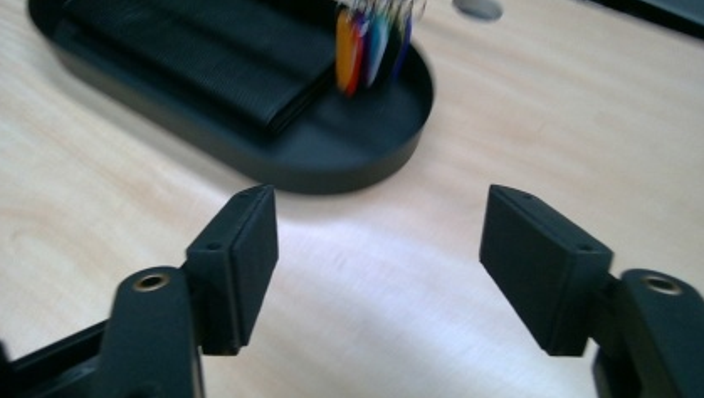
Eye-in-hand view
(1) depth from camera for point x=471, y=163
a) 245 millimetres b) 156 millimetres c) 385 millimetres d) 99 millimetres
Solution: a
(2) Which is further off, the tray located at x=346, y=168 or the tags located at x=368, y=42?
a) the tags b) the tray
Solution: a
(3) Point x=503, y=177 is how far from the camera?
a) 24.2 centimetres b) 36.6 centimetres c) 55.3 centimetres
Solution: a
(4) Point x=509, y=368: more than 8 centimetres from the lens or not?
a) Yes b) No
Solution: a
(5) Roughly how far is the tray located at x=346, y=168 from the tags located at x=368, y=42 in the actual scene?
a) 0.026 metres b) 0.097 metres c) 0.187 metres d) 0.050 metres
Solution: b
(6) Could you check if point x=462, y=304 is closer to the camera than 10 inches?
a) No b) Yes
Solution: b
